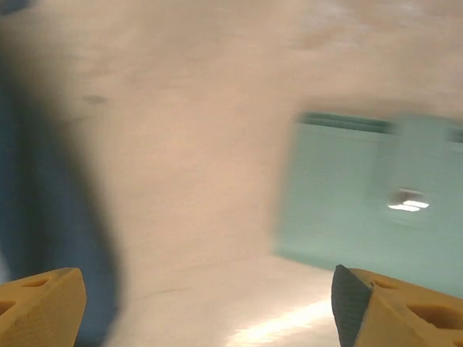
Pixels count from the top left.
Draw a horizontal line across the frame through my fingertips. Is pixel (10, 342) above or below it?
below
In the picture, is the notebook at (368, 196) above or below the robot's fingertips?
above
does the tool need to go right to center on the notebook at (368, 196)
yes
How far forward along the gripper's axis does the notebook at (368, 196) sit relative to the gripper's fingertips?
around 0.068 meters
